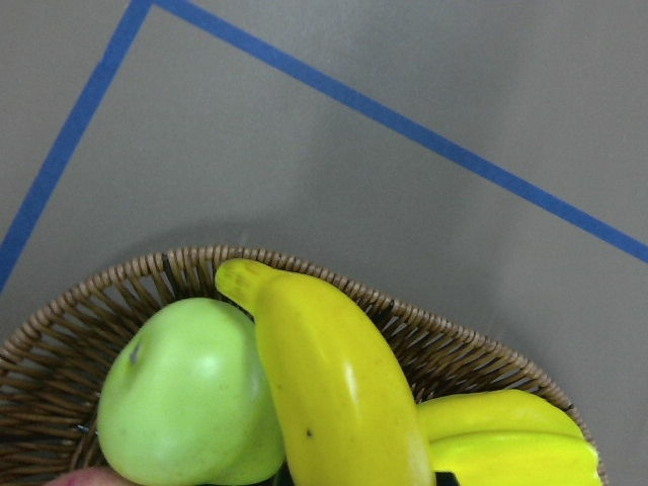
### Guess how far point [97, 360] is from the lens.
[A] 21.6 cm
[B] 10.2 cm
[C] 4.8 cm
A

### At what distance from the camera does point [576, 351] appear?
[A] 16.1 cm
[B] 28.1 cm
B

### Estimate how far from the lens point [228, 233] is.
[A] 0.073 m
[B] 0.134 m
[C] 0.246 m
C

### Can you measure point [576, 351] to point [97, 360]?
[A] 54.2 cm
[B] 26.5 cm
B

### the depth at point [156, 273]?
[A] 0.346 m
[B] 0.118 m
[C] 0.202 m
C

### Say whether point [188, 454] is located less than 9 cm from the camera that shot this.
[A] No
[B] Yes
A

